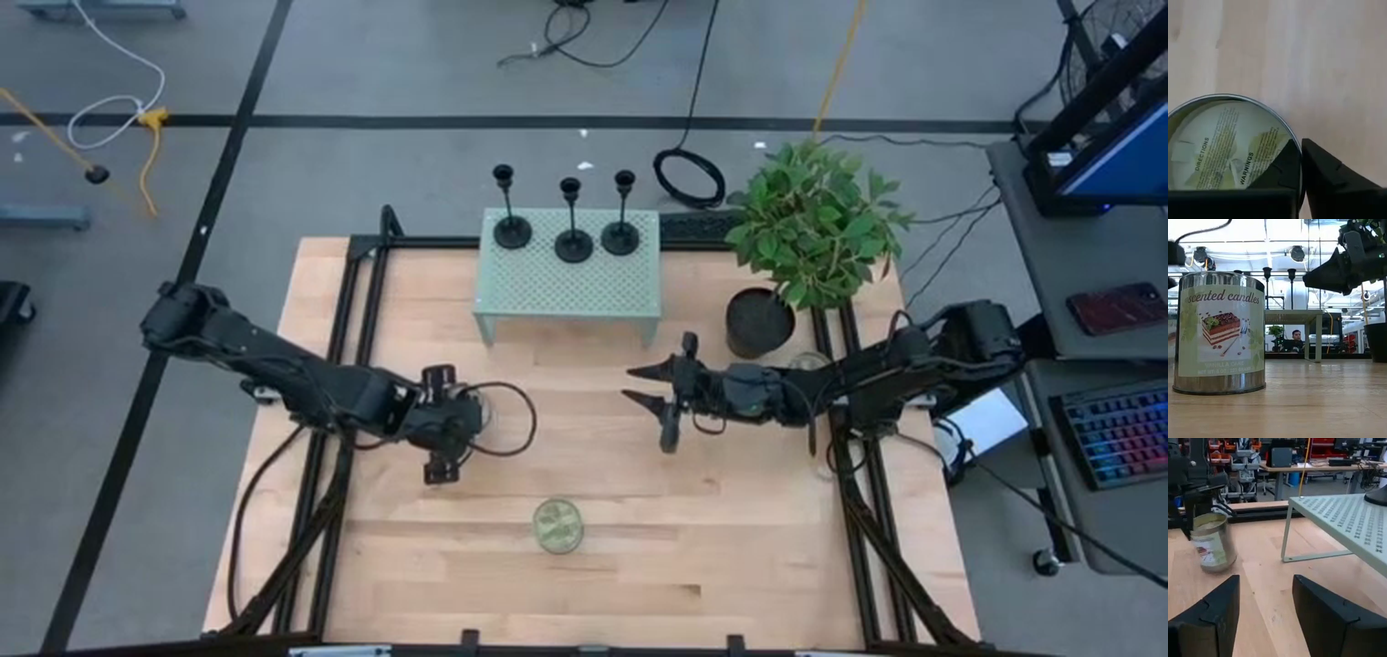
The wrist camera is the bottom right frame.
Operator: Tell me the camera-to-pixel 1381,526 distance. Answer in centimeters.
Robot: 28.0 centimeters.
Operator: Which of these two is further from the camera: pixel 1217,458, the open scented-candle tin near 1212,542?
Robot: Pixel 1217,458, it's more distant.
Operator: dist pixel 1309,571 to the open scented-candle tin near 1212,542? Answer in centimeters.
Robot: It's about 20.1 centimeters.
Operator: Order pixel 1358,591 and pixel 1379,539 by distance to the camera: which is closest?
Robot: Pretty sure it's pixel 1379,539.
